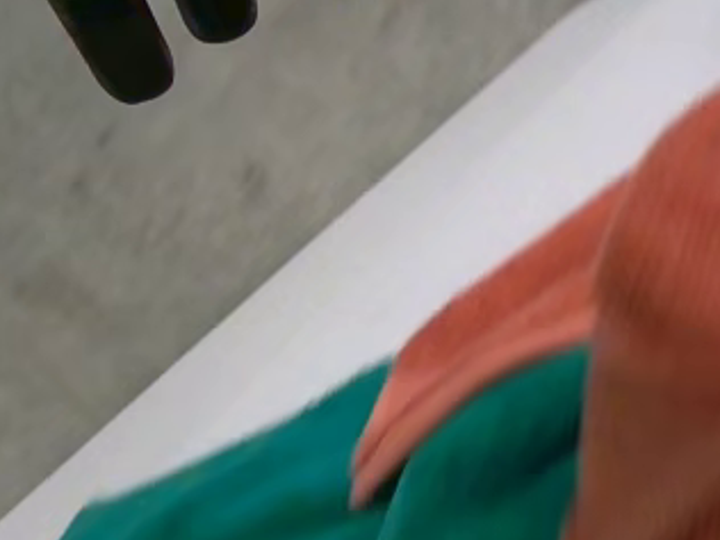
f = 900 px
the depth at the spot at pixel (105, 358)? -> Approximately 28.3 inches
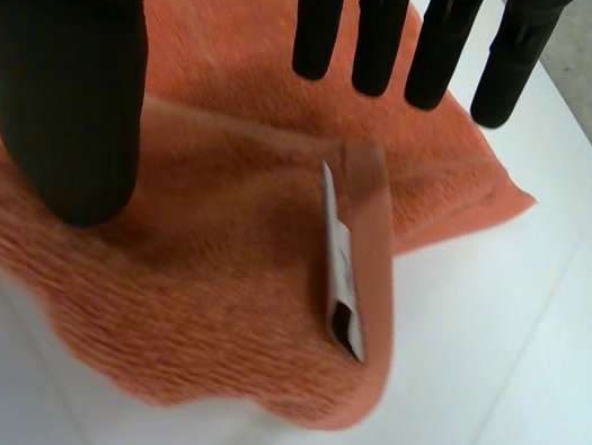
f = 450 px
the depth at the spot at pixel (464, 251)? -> Approximately 10.2 inches
